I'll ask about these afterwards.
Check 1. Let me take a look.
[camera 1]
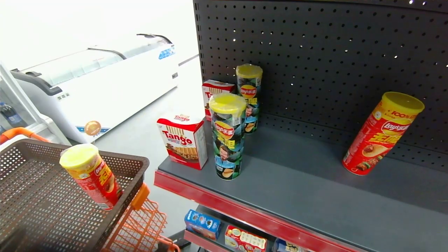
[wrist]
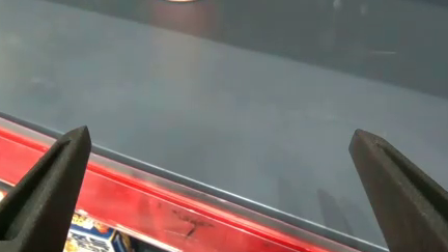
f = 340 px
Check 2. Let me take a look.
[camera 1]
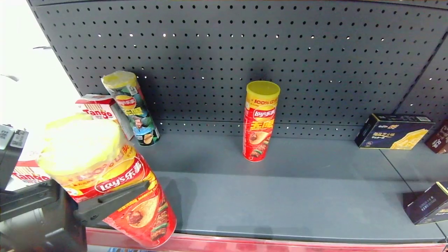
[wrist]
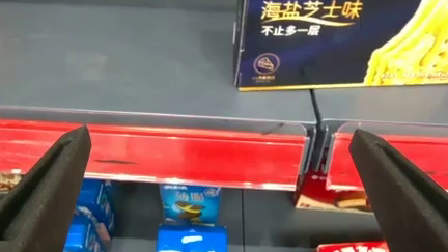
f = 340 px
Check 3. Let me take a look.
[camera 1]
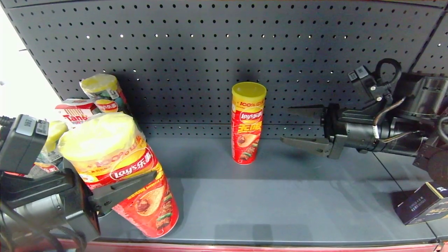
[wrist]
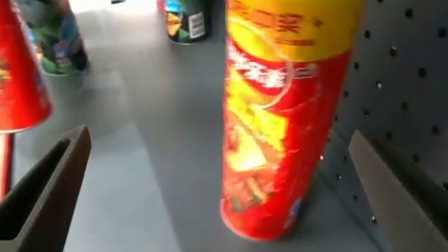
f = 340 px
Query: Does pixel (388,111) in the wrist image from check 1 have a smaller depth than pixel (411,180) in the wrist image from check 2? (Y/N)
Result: N
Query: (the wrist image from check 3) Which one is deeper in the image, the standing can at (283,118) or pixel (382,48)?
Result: pixel (382,48)
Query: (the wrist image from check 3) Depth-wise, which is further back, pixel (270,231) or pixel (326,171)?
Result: pixel (326,171)
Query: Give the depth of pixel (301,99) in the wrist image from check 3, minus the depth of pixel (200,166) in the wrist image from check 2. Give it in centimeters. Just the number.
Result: -4.2
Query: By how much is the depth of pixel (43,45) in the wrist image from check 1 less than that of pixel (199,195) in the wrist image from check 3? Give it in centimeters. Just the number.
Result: 8.6
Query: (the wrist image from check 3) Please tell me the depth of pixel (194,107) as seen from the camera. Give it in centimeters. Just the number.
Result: 42.0
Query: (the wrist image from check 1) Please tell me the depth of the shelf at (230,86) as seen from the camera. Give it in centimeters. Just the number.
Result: 22.5
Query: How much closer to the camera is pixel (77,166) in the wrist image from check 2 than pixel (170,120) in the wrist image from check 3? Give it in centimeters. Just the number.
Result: 29.5
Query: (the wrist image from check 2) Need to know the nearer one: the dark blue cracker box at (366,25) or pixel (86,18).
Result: dark blue cracker box at (366,25)
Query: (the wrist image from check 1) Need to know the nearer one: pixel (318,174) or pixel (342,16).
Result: pixel (318,174)
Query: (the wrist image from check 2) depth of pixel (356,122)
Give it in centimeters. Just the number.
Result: 23.3
